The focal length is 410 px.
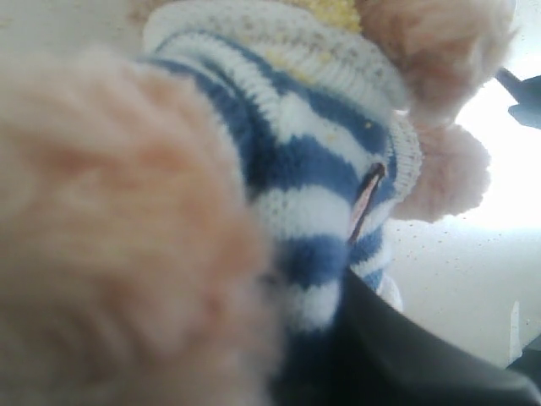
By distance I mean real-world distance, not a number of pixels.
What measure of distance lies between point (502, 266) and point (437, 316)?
0.126 m

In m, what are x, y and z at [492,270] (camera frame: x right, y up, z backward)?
(0.247, -0.095, -0.464)

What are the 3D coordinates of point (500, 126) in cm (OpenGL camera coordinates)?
(27.6, 6.9, -50.2)

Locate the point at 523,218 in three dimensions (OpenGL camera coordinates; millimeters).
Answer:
(315, -42, -520)

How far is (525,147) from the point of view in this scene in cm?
54.6

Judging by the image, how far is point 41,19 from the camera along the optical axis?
19.0 centimetres

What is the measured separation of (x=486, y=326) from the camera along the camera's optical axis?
0.461 m

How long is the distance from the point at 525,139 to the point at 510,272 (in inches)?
7.07

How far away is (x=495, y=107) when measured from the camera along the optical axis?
0.500m

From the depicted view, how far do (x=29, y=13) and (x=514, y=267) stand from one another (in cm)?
53.2

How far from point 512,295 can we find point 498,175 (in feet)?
0.468

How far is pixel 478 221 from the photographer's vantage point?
447 millimetres

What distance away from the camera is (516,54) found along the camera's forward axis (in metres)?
0.558

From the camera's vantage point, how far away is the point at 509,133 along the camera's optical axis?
1.695ft

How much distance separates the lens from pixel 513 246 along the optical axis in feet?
1.630

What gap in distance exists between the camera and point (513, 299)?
0.496 m
